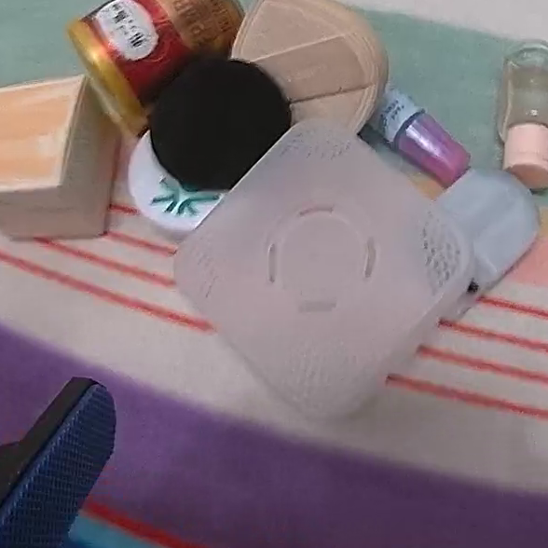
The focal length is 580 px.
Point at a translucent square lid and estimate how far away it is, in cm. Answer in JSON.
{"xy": [323, 267], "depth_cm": 18.3}
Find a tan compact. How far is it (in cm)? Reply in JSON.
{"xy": [323, 53], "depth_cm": 20.4}
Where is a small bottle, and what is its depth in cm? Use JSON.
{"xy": [530, 95], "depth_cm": 22.2}
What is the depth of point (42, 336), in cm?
20.7
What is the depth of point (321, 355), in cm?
17.8
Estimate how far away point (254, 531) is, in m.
0.18
